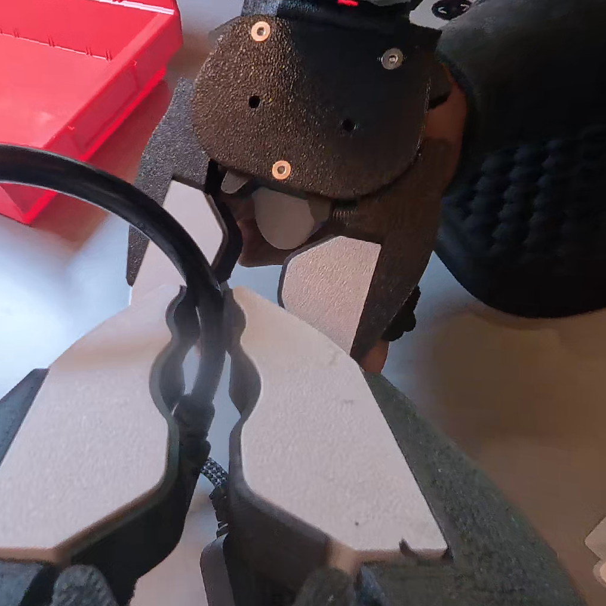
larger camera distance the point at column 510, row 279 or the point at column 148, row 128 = point at column 148, row 128
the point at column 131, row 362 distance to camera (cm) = 9
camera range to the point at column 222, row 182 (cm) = 16
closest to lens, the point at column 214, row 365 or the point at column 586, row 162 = point at column 214, row 365
